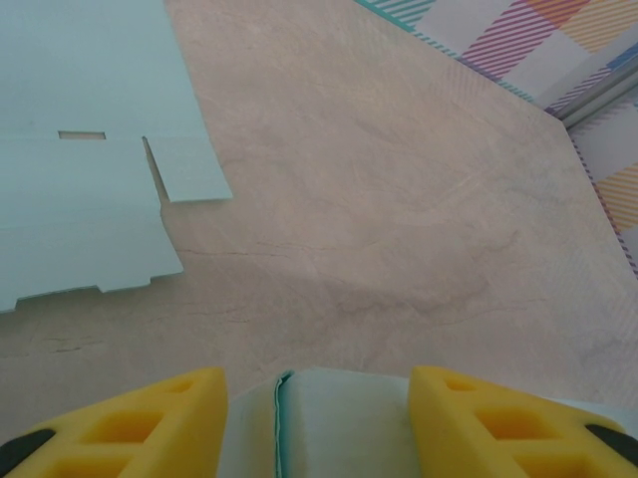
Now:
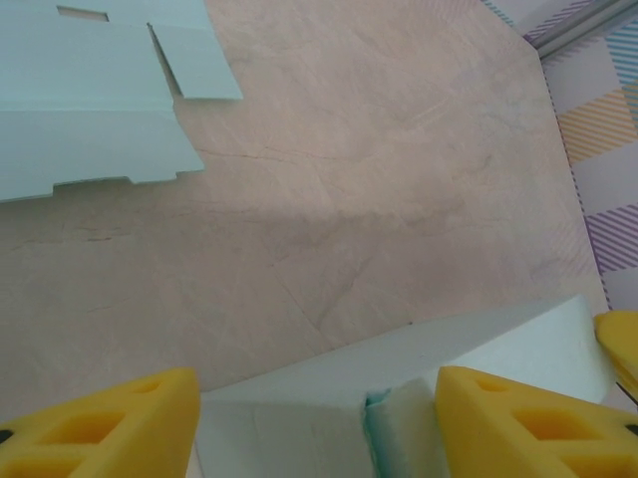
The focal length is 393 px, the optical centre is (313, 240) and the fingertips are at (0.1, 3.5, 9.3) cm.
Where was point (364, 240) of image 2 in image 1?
[368, 334]
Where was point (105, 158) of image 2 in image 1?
[77, 269]
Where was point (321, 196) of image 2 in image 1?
[317, 289]
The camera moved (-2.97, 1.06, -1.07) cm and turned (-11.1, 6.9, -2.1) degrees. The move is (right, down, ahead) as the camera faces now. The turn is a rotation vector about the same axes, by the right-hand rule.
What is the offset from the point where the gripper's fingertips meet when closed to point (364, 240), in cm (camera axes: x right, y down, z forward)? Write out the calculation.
Match in image 1: (368, 334)
Lens distortion: small
With the camera's turn undone = (368, 334) rotated by (11.1, -6.9, 2.1) degrees = (317, 257)
Disparity in x = 317 − 364 = -47 px
Pixels from centre = 317 − 313 = 4 px
Depth = (focal length × move right − pixels from centre × move ahead) / disparity = (393 × (-2.97) − 4 × (-1.07)) / (-47) = (-1167.21 − (-4.28)) / (-47) = -1162.93 / (-47) = 24.7 cm
Right of the camera = (x − centre x) × depth / focal length = (364 − 313) × 24.7 / 393 = 3.2 cm
Down from the camera = (y − centre y) × depth / focal length = (240 − 240) × 24.7 / 393 = 0.0 cm
Offset = (right, down, depth) − fingertips = (3.2, 0.0, 24.7) − (0.1, 3.5, 9.3) = (3.1, -3.5, 15.4) cm
Would the fingertips close on that exact spot? no
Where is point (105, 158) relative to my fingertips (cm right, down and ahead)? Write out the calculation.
Match in image 1: (77, 269)
Lens distortion: small
With the camera's turn undone = (77, 269) rotated by (11.1, -6.9, 2.1) degrees = (6, 181)
Disparity in x = 6 − 105 = -99 px
Pixels from centre = 6 − 313 = -307 px
Depth = (focal length × move right − pixels from centre × move ahead) / disparity = (393 × (-2.97) − (-307) × (-1.07)) / (-99) = (-1167.21 − 328.49) / (-99) = -1495.7 / (-99) = 15.1 cm
Right of the camera = (x − centre x) × depth / focal length = (105 − 313) × 15.1 / 393 = -8.0 cm
Down from the camera = (y − centre y) × depth / focal length = (158 − 240) × 15.1 / 393 = -3.2 cm
Offset = (right, down, depth) − fingertips = (-8.0, -3.2, 15.1) − (0.1, 3.5, 9.3) = (-8.1, -6.7, 5.8) cm
Would the fingertips close on that exact spot? no
